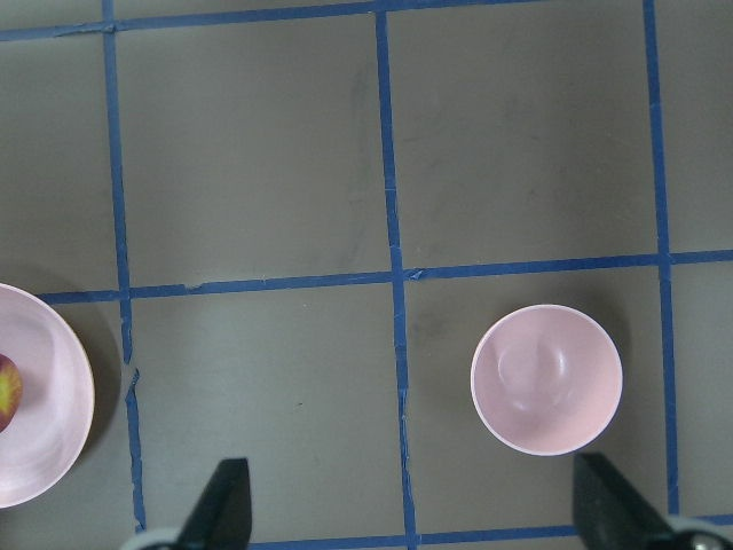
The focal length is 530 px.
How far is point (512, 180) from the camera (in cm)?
46.4
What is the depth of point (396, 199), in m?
0.47
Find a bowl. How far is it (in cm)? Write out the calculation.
Position in the image: (545, 369)
Edges: (546, 305), (546, 455)
Size in the image = 455 - 305 = 150 px
True size ≈ 11.9 cm
Depth = focal length · true size / size in the image = 530 · 11.9 / 150 = 42.0 cm
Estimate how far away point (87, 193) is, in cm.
46.8
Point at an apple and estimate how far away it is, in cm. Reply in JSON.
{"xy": [12, 384], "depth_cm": 44.8}
